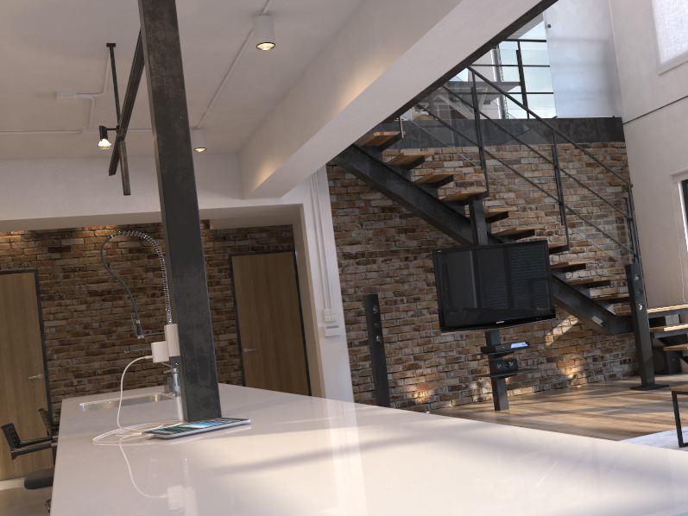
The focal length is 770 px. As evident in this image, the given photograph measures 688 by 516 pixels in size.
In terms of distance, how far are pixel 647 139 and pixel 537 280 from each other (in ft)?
8.56

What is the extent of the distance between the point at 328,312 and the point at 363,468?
20.1 feet

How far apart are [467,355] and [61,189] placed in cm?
417

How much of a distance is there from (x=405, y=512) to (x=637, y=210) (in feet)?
27.9

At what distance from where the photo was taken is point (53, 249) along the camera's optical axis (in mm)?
8233

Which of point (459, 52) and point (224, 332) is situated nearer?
point (459, 52)

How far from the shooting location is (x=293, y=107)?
5.50m

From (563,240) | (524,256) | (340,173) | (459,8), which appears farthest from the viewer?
(563,240)

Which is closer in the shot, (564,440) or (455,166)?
(564,440)

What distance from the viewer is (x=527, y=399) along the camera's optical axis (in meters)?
7.48

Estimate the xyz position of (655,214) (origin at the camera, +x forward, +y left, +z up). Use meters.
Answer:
(8.43, -3.45, 0.48)

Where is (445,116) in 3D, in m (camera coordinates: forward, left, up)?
(6.93, -0.92, 1.27)

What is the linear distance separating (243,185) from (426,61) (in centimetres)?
350

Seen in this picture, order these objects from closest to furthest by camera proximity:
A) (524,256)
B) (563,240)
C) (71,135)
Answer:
1. (71,135)
2. (524,256)
3. (563,240)

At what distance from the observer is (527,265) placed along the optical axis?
703 cm

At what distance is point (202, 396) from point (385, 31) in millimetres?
2391

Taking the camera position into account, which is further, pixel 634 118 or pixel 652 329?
pixel 634 118

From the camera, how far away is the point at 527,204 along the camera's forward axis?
27.1 feet

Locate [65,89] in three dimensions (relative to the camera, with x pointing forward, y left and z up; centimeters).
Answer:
(502, 179, 108)

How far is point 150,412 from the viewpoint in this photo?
2770 millimetres

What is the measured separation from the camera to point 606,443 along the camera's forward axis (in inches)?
45.2

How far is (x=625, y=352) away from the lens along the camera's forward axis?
846cm

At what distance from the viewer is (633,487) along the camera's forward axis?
2.85 feet
